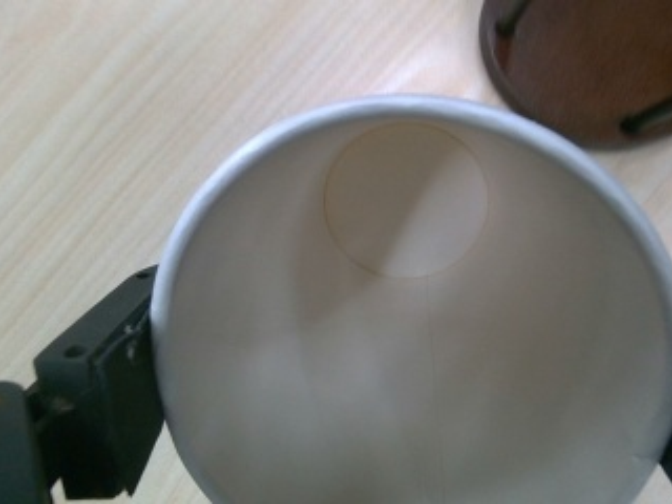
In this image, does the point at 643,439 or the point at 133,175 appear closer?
the point at 643,439

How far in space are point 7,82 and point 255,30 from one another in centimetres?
12.0

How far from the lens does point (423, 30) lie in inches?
7.90

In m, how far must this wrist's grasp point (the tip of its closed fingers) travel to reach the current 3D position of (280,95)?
0.123

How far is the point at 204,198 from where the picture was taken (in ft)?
0.218

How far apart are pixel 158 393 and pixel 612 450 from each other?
76mm

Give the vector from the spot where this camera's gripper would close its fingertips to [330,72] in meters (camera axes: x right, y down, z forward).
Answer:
(-0.013, -0.087, 0.089)

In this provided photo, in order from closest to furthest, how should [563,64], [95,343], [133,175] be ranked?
[95,343] < [563,64] < [133,175]

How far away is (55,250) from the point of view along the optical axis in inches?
8.10

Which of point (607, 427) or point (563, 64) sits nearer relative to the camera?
point (607, 427)

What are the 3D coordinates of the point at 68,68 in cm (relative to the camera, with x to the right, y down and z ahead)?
(-12.5, -8.6, 21.1)

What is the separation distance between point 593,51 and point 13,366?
0.931 feet

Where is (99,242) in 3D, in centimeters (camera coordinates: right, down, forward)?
(-10.6, -0.4, 20.5)

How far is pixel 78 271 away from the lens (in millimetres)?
205

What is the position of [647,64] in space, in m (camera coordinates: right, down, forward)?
(0.127, -0.076, 0.183)

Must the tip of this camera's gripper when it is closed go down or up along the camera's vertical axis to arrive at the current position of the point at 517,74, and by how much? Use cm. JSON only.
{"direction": "up", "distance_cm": 8.1}

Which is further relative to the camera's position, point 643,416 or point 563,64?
point 563,64

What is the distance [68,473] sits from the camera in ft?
0.216

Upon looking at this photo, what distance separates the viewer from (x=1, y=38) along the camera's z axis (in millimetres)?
215

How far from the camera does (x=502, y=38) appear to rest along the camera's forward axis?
0.614ft

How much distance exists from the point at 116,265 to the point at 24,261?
44 mm

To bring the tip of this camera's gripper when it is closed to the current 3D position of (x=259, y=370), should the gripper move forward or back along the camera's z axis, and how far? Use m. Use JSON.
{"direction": "back", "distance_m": 0.019}

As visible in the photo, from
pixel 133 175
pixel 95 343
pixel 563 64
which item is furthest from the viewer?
pixel 133 175

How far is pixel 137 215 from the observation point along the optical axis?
0.671 feet

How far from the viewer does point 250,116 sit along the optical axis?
204 millimetres
